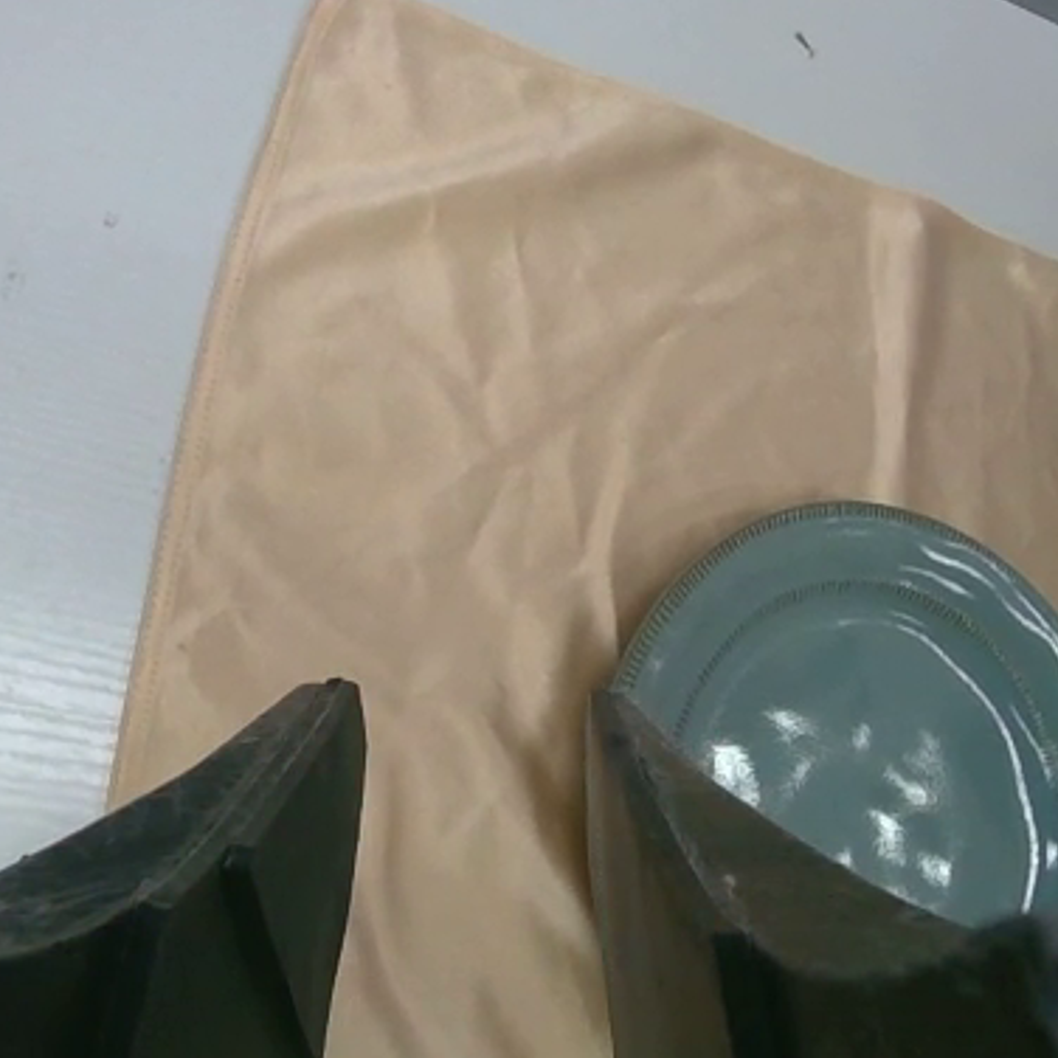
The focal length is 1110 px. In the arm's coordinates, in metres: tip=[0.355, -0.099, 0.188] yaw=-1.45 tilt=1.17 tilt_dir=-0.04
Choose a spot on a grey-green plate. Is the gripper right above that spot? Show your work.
Grey-green plate: pixel (856, 668)
Going straight down, the gripper lands at: (263, 784)
Offset right in the picture: about 0.197 m
Offset up in the picture: about 0.047 m
Picture right, in the arm's axes = (cos(yaw), sin(yaw)) = (cos(-1.45), sin(-1.45)) = (0.121, -0.993)
Picture up, in the arm's axes = (-sin(yaw), cos(yaw)) = (0.993, 0.121)
Move = offset right * picture right + offset up * picture up = 0.197 * (0.121, -0.993) + 0.047 * (0.993, 0.121) = (0.071, -0.190) m
Goal = tip + move = (0.355, -0.099) + (0.071, -0.190) = (0.426, -0.289) m
Distance to move = sqrt(0.071^2 + (-0.190)^2) = 0.203 m
Lined up (within 0.02 m)? 0.203 >= 0.02, so no
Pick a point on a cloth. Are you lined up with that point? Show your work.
Cloth: pixel (550, 330)
Going straight down, the gripper lands at: (263, 784)
Offset right in the picture: about 0.085 m
Offset up in the picture: about 0.156 m
Picture right, in the arm's axes = (cos(yaw), sin(yaw)) = (cos(-1.45), sin(-1.45)) = (0.121, -0.993)
Picture up, in the arm's axes = (-sin(yaw), cos(yaw)) = (0.993, 0.121)
Move = offset right * picture right + offset up * picture up = 0.085 * (0.121, -0.993) + 0.156 * (0.993, 0.121) = (0.165, -0.066) m
Goal = tip + move = (0.355, -0.099) + (0.165, -0.066) = (0.520, -0.165) m
Distance to move = sqrt(0.165^2 + (-0.066)^2) = 0.178 m
Lined up (within 0.02 m)? 0.178 >= 0.02, so no
